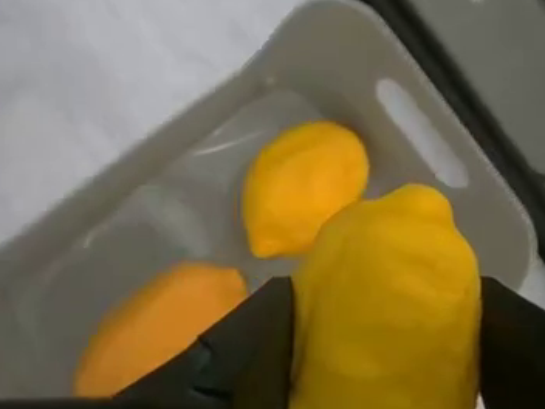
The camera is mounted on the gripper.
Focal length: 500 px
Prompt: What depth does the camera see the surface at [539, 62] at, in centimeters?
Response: 134.7

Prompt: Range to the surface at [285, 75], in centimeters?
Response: 21.3

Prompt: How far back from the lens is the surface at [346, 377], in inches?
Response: 3.4

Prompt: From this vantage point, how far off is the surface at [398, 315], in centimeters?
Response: 8.5

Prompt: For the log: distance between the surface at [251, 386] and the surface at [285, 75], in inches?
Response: 6.5

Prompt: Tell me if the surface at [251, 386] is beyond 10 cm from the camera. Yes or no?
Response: no

